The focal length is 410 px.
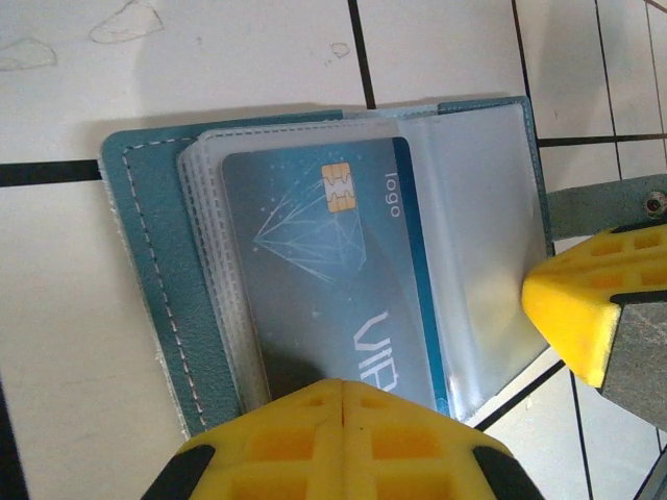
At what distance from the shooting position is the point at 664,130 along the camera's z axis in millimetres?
306

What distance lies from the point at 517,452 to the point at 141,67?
178mm

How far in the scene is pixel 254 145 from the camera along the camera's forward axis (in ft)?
0.28

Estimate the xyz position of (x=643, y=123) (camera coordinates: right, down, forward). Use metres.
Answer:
(0.211, -0.087, 0.276)

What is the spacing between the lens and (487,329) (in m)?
0.14

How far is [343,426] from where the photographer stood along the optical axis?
0.07 m

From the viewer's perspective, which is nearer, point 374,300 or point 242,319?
point 242,319

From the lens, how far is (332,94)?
4.52 inches

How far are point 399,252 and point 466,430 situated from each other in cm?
5.0

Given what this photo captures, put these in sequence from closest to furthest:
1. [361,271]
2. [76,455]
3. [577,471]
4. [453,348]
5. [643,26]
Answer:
1. [76,455]
2. [361,271]
3. [453,348]
4. [577,471]
5. [643,26]

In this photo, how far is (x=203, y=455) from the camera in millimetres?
62

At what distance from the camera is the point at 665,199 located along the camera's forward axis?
0.14m

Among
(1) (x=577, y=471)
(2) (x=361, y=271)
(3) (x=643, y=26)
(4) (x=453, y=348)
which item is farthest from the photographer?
(3) (x=643, y=26)

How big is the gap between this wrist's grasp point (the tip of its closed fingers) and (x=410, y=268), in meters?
0.04

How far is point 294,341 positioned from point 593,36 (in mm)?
256

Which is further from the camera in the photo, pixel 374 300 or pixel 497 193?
pixel 497 193

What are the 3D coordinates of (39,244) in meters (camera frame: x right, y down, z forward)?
(-0.052, -0.001, 0.072)

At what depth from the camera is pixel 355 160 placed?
0.10m

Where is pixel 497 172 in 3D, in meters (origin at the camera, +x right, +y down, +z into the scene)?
(0.059, -0.028, 0.145)

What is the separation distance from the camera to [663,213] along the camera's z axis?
5.70 inches

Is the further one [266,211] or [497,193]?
[497,193]

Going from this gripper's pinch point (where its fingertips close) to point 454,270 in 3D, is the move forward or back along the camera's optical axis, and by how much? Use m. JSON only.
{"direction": "forward", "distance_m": 0.034}

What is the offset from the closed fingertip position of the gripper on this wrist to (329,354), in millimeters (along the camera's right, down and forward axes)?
(-2, -11, 0)

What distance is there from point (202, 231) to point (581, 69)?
23.1 centimetres

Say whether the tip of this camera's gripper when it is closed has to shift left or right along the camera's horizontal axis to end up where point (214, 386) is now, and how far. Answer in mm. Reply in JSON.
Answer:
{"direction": "left", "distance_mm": 26}

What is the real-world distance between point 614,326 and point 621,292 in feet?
0.04

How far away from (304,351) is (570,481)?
0.550ft
